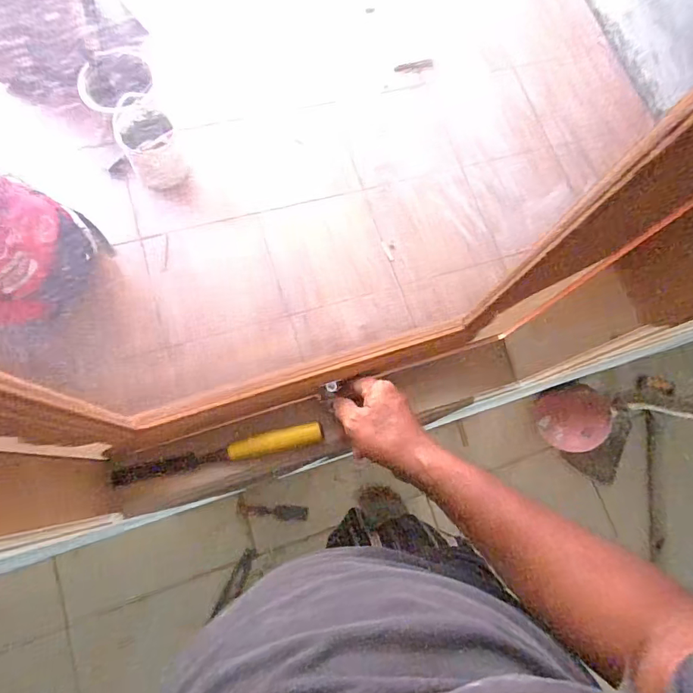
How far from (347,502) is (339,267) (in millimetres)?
787

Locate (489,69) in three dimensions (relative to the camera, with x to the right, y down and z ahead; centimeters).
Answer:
(61.3, -119.2, 204.5)

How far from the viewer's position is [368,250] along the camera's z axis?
168.9cm

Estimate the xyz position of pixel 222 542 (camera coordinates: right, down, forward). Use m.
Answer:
(-0.324, 0.512, 1.242)

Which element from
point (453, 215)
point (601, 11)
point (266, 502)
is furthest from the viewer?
point (601, 11)

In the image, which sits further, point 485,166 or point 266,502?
point 485,166

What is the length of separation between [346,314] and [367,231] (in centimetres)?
33.2

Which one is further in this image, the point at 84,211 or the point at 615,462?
the point at 84,211

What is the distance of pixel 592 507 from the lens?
138.4 cm

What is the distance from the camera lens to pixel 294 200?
5.763ft

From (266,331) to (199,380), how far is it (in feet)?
0.867

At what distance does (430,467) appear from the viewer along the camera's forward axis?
1.479 feet

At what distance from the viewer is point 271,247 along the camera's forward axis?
5.425ft

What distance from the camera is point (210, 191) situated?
167.5 centimetres

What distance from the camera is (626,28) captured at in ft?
6.003

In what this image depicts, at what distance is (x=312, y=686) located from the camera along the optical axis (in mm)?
268

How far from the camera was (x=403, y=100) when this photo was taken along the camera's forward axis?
1.908 metres

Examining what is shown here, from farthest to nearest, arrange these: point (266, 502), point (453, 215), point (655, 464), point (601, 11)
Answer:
1. point (601, 11)
2. point (453, 215)
3. point (655, 464)
4. point (266, 502)

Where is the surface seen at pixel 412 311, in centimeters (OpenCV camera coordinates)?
(22.3, -12.0, 161.3)

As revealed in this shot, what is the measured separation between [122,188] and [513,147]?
1.445m

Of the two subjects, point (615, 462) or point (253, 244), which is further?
point (253, 244)

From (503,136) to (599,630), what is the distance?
189.4cm

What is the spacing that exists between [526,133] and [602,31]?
1.817ft
